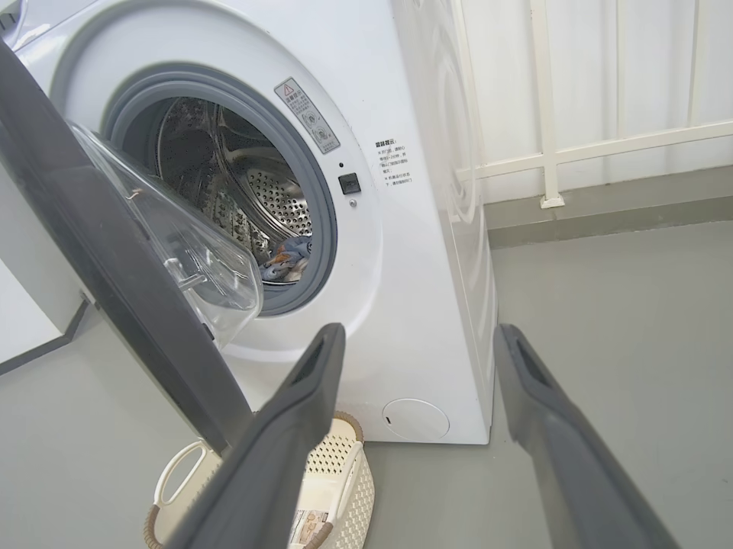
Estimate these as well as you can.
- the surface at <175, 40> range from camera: 0.398 meters
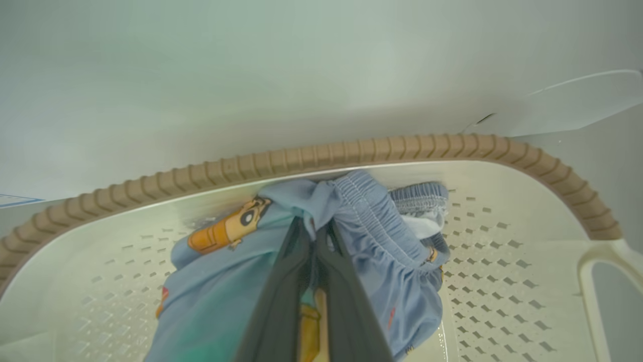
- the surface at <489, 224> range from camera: 0.136 meters
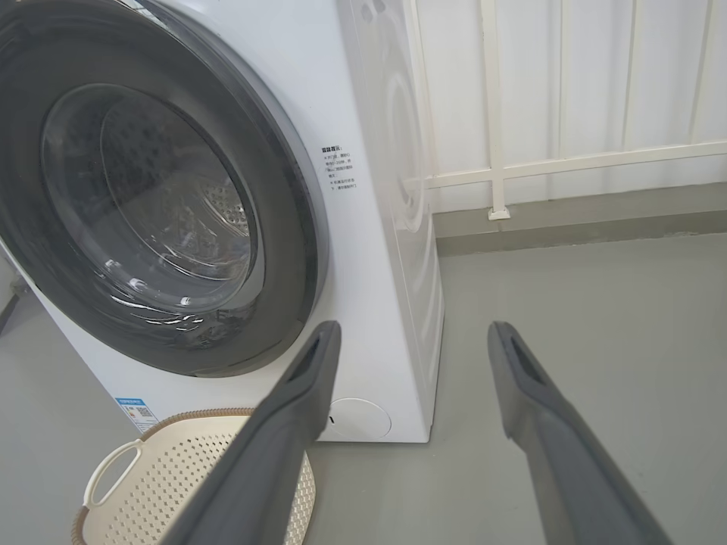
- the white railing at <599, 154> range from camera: 1.050 meters
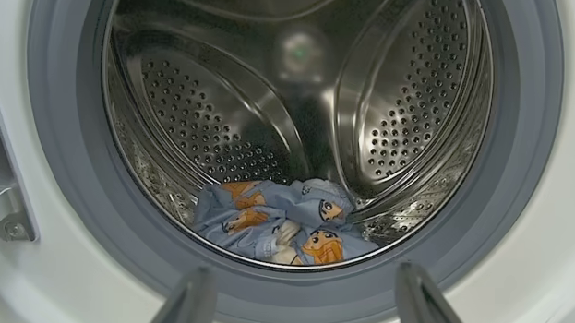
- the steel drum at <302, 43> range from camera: 0.597 meters
